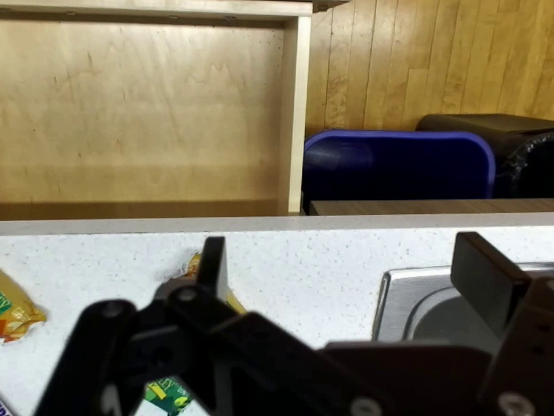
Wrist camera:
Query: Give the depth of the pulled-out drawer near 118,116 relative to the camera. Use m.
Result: 0.482 m
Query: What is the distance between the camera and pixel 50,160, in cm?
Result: 48.9 cm
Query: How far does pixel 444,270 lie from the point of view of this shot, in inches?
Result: 16.9 in
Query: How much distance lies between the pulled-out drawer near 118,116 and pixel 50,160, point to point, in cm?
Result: 9.8 cm
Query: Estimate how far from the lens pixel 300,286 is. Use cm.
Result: 41.5 cm
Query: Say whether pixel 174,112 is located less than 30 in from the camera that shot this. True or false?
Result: True
